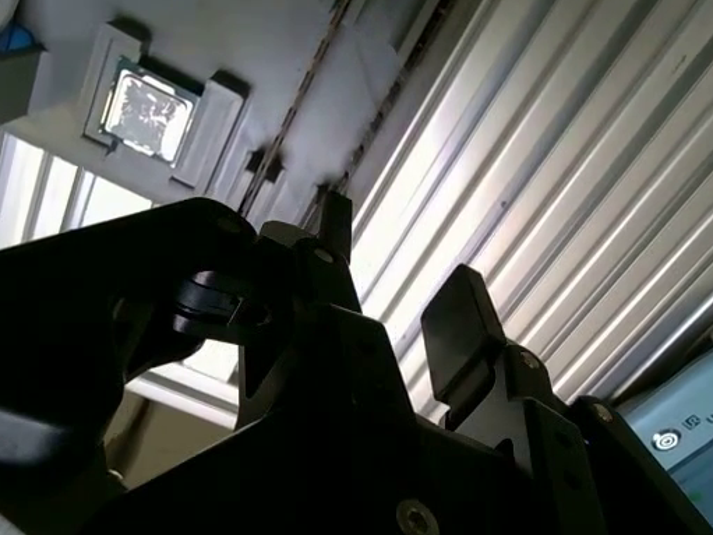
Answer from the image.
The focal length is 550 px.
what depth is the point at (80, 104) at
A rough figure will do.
Around 10 inches.
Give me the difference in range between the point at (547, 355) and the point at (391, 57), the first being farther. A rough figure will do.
It's 3 inches deeper.
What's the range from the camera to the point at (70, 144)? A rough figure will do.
About 11 inches.
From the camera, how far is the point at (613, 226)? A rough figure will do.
The depth is 12 inches.
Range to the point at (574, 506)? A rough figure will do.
3 inches or so.
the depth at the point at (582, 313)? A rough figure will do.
Depth: 13 inches.
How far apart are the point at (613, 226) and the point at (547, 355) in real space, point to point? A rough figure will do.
~3 inches
